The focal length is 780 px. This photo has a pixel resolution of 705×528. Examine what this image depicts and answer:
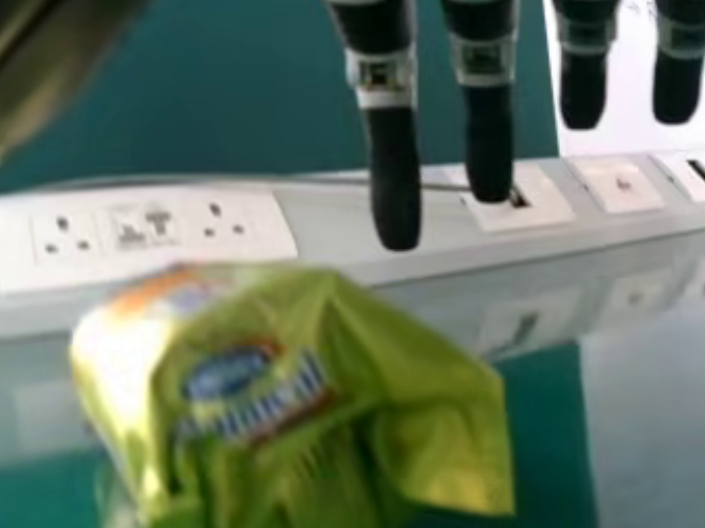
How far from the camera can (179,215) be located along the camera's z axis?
1.919ft

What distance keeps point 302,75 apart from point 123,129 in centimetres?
16.6

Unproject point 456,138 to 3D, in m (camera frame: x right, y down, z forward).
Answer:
(0.099, -0.122, 0.752)

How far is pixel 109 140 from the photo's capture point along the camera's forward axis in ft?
2.030

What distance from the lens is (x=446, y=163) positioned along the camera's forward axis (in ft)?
2.456

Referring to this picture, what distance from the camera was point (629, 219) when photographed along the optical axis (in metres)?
0.730

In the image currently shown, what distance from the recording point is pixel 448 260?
0.640 m

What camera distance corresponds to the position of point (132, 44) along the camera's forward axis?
0.627m

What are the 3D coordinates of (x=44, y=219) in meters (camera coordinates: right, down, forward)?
(-0.221, -0.028, 0.549)

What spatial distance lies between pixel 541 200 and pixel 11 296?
18.04 inches

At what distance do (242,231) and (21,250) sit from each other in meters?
0.159

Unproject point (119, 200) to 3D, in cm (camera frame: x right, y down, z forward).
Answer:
(-17.5, -4.5, 58.1)

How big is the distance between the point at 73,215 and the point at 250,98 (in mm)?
191

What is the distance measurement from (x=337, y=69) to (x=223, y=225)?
0.203 m

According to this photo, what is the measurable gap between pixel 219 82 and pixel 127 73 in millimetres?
78

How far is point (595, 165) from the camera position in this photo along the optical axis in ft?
2.570

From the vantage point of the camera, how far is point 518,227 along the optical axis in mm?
676

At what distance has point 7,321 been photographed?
0.496 meters
